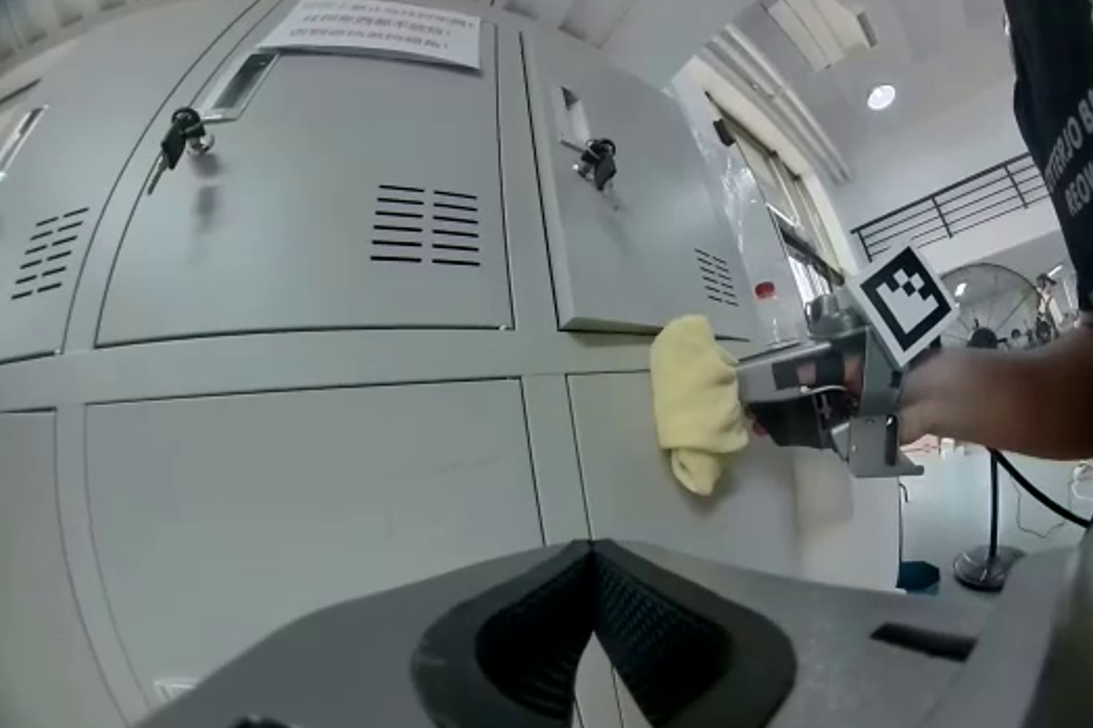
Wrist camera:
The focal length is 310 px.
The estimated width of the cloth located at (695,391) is 2.4 inches.
